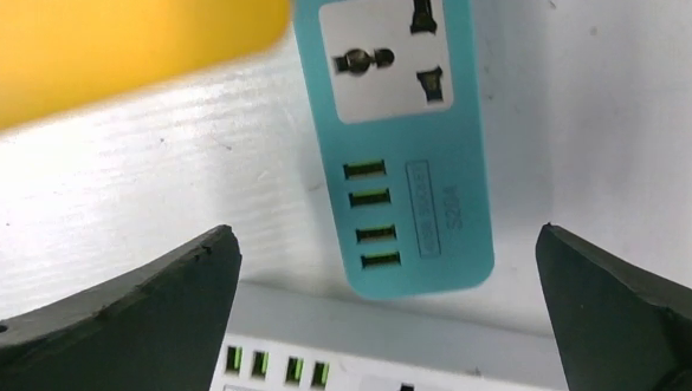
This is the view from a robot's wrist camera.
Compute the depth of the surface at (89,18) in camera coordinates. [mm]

Around 64 mm

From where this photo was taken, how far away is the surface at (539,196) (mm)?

Around 180 mm

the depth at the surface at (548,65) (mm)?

Around 162 mm

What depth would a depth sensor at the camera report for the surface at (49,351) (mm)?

Around 72 mm

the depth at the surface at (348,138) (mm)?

Around 150 mm

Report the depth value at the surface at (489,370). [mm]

Around 183 mm

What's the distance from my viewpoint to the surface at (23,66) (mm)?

Around 66 mm

